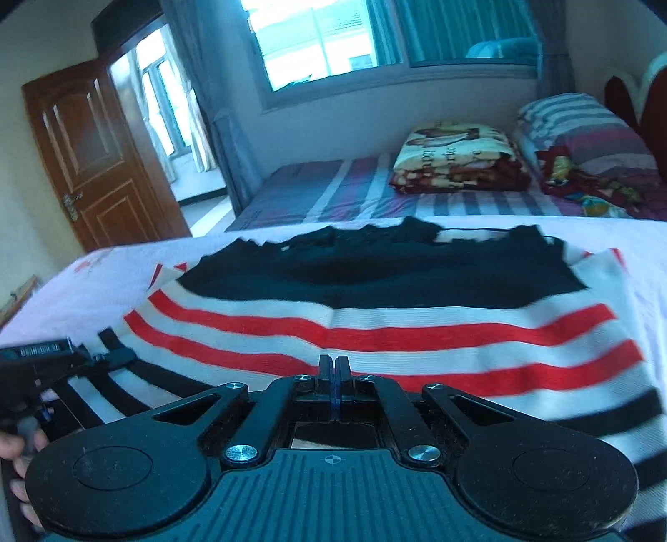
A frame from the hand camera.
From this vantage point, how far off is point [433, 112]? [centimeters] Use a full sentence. Point [433, 112] appears at a camera distance of 136.4 cm.
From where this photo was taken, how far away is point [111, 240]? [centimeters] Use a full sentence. Measured from the camera, point [111, 240] is 169.5 cm away.
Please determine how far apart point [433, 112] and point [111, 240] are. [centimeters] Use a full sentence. A straight line from point [433, 112] to point [111, 240] would be 214.3 cm long.
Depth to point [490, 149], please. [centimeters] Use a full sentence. Relative to the camera, point [490, 149] sits at a depth of 87.2 cm.
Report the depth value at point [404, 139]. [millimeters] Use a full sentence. Point [404, 139] sits 1484 mm from the camera.
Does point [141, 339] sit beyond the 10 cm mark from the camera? yep
